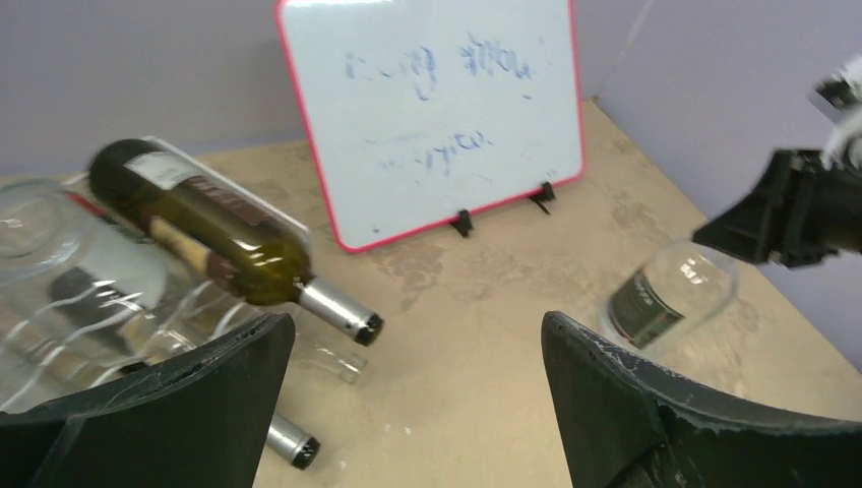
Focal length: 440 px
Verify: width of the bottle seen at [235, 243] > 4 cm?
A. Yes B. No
A
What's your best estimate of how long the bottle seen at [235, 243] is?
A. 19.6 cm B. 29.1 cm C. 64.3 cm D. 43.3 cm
B
